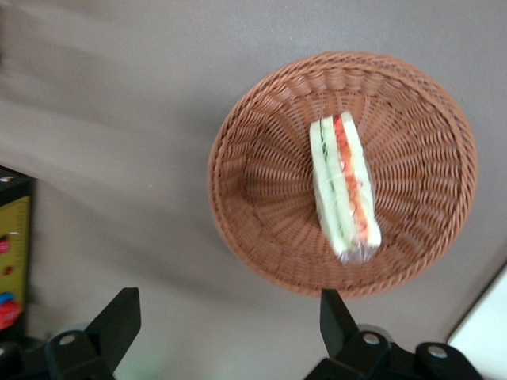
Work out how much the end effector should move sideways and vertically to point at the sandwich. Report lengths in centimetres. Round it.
10cm right / 4cm up

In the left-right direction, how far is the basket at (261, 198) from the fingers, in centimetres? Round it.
2cm right

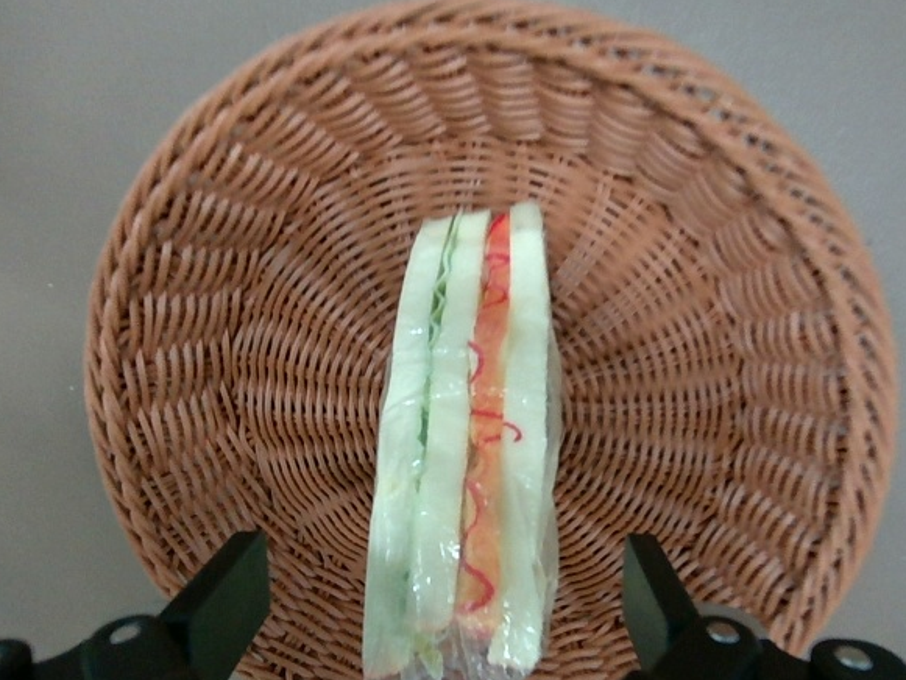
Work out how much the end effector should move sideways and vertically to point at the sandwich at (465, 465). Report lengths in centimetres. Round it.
0cm right / 2cm up

